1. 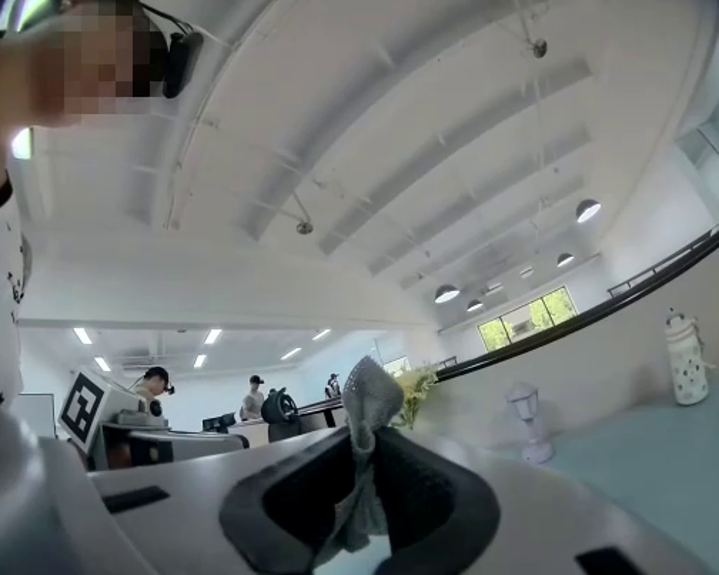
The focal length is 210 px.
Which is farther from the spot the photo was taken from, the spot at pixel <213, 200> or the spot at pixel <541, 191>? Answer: the spot at pixel <541, 191>
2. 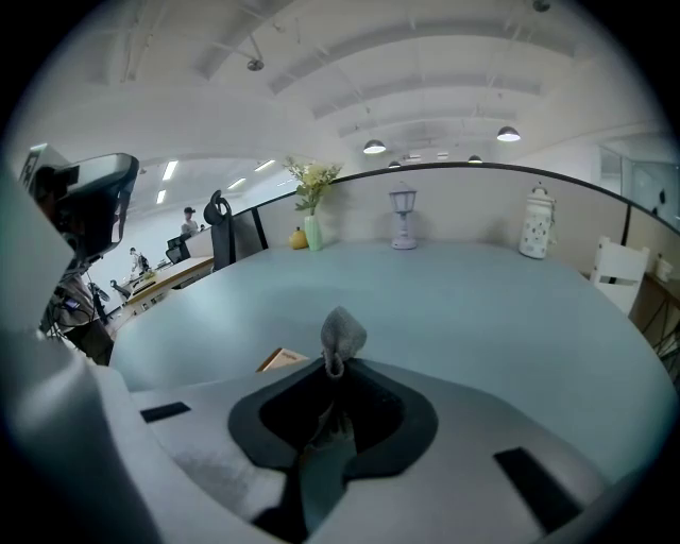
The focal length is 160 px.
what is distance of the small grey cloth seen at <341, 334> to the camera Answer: approx. 0.10 meters
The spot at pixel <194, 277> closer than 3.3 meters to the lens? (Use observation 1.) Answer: yes
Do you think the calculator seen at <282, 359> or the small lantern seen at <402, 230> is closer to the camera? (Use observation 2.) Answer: the calculator
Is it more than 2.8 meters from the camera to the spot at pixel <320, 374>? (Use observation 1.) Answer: yes
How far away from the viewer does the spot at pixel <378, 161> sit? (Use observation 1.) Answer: approx. 2.78 meters
